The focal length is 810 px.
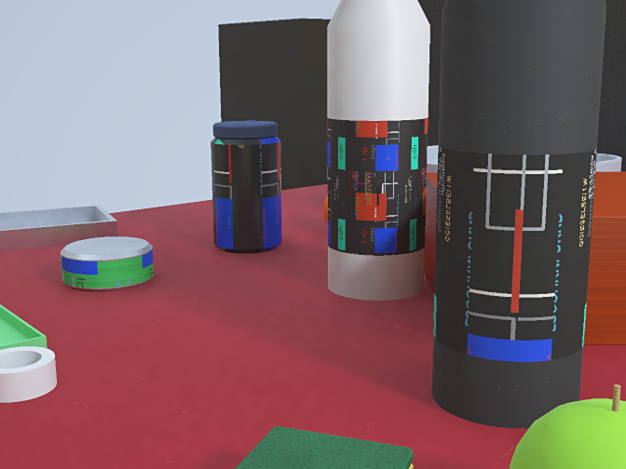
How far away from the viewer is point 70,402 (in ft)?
1.619

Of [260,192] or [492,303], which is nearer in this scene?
[492,303]

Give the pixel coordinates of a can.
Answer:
[107, 263]

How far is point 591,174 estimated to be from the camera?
44.5 centimetres

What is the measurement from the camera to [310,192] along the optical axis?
127.7 centimetres

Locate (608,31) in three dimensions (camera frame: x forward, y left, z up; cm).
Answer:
(111.4, -40.6, 28.0)

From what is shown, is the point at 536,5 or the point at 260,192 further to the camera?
the point at 260,192

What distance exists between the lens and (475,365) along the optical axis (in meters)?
0.457

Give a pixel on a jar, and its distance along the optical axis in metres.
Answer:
(246, 186), 0.851 metres

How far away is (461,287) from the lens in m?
0.455

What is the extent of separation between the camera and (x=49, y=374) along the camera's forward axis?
1.670 feet

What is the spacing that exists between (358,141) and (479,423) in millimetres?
288

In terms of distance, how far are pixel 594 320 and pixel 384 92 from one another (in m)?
0.243

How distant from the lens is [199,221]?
41.47 inches

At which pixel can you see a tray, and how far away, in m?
(42,234), 0.905 m

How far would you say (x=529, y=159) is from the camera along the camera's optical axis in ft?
1.393

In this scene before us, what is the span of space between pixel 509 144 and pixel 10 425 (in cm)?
32.1

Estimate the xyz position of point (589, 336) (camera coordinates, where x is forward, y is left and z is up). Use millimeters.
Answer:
(586, -200, -74)

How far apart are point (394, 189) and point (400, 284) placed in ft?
0.276
